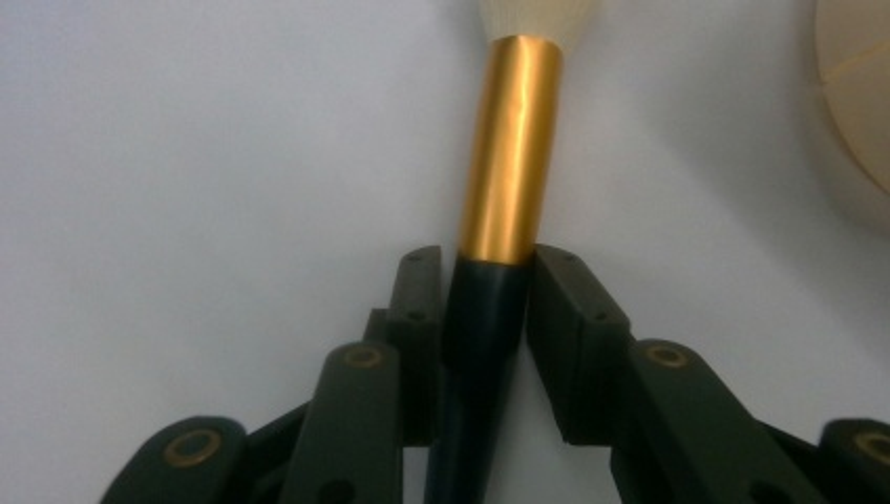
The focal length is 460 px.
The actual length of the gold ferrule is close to 3.9 cm.
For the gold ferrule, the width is 1.3 cm.
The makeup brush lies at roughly 7.8 cm from the camera.
